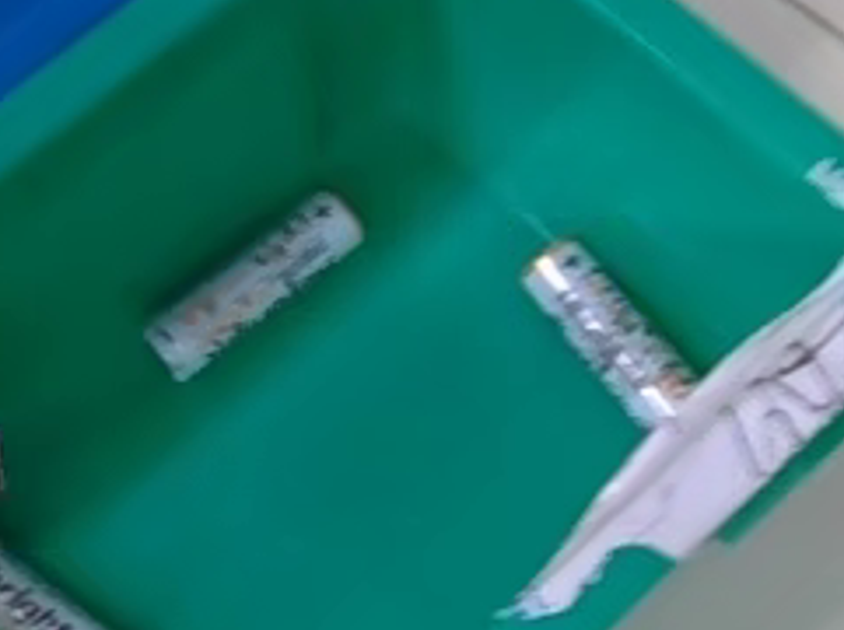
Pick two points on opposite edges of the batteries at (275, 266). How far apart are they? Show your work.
Physical size ~ 4.8 cm
Endpoints: (157, 360), (350, 208)
Size in pixels = sqrt((350 - 157)**2 + (360 - 208)**2) = 246 px
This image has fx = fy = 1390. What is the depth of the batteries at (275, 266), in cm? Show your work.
Depth = focal length * physical size / size in pixels = 1390 * 4.8 / 246 = 27.1 cm
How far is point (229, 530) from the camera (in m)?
0.252
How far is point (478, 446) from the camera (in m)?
0.254
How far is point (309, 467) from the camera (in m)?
0.255
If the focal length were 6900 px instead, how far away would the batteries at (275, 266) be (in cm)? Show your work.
Depth = focal length * physical size / size in pixels = 6900 * 4.8 / 246 = 134.6 cm
